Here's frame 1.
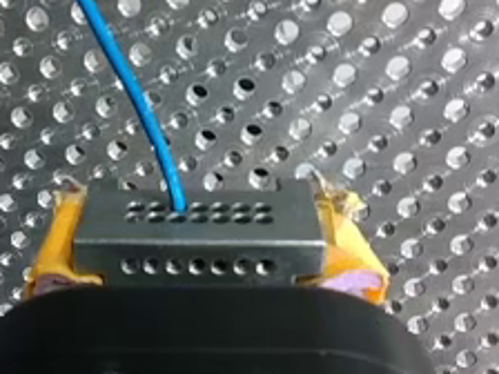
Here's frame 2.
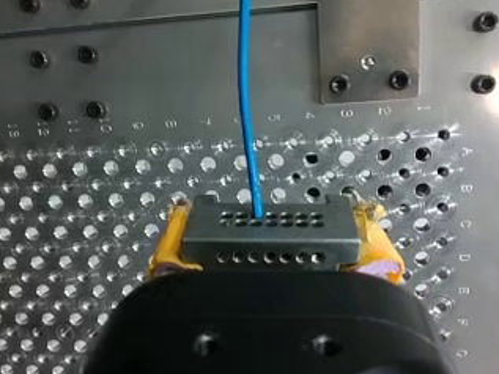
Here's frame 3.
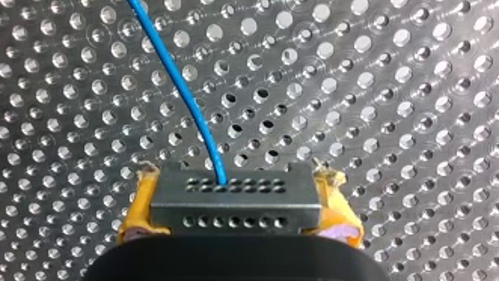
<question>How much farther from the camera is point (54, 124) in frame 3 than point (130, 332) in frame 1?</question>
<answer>22.2 cm</answer>
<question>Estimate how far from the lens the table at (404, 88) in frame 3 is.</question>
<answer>25.8 cm</answer>
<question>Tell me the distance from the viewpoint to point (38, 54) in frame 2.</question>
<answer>28.7 cm</answer>
